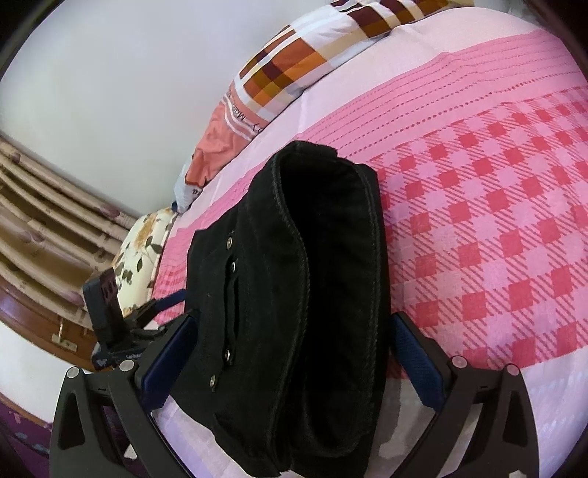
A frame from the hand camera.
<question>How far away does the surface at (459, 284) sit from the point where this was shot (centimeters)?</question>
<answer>Looks like 8.7 centimeters.</answer>
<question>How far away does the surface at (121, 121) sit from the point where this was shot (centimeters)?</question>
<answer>Looks like 56.0 centimeters.</answer>
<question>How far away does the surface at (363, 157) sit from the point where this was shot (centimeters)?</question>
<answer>Looks like 17.4 centimeters.</answer>
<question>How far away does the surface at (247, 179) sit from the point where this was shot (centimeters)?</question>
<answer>Looks like 37.3 centimeters.</answer>
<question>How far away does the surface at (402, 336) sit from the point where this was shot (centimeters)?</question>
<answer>Looks like 8.6 centimeters.</answer>
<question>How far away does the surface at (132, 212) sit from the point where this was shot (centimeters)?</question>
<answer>Looks like 107.9 centimeters.</answer>
